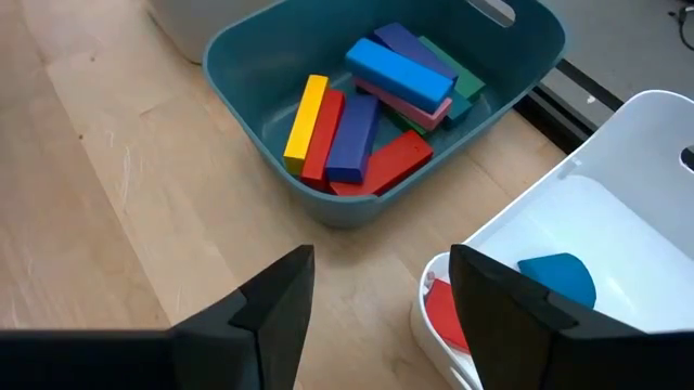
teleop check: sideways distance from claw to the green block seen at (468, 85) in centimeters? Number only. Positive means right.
+8.4
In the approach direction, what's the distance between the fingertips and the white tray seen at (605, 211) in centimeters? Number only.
12.9
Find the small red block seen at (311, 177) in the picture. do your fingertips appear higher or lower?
lower
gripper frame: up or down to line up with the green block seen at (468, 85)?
up
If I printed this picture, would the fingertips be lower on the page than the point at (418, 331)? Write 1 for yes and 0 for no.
0
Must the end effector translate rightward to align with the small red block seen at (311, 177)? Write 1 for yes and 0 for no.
0
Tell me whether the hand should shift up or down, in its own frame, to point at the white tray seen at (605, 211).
down
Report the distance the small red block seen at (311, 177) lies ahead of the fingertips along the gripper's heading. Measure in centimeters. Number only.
12.3
